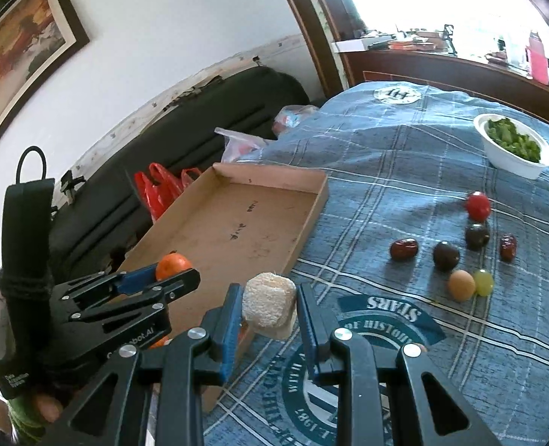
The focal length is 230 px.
how far away is pixel (420, 176) from the camera in this shot
(in millimeters)

264 millimetres.

How far off is pixel (208, 360) from whoever took this picture, in millimeters?

67 millimetres.

How far away from the viewer does pixel (338, 228) sit, in millimeters?

258 millimetres.

Give me the range from the camera to pixel (116, 111). (in millimeters)

980 millimetres.

What is the depth value of pixel (405, 332), in millimeters?

153 millimetres.

Quick sanity check: pixel (324, 318) more than 40 millimetres out from the camera? True or false?

True.

